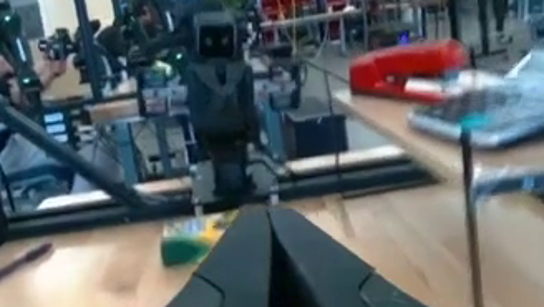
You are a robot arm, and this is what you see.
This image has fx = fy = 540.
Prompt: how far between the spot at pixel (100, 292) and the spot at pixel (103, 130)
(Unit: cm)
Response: It comes to 150.4 centimeters.

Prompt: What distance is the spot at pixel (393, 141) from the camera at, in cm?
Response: Maybe 50.4 centimeters.

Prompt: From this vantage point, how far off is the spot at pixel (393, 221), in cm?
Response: The depth is 68.0 centimeters.

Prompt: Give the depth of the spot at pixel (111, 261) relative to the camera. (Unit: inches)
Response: That's 25.9 inches.

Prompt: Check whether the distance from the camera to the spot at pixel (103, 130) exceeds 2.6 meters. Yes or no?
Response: no

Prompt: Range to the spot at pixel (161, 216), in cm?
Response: It's 78.6 centimeters away.

